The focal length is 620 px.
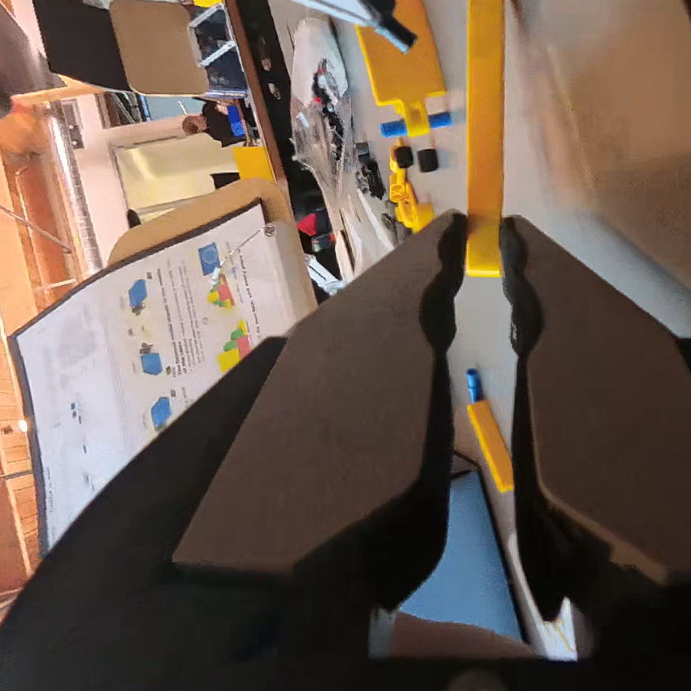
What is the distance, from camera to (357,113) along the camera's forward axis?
39.8 cm

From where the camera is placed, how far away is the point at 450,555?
31.4 cm

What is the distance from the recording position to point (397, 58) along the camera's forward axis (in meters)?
0.198

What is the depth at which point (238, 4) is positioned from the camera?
76.39 inches

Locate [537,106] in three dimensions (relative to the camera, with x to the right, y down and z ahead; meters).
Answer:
(0.046, -0.058, 0.137)

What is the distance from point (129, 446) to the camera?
29.46 inches

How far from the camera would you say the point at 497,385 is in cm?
24.5

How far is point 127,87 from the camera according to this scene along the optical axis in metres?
2.005

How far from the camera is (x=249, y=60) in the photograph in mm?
1929

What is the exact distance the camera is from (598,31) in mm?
102

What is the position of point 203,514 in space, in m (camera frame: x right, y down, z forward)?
(-0.014, 0.018, 0.077)
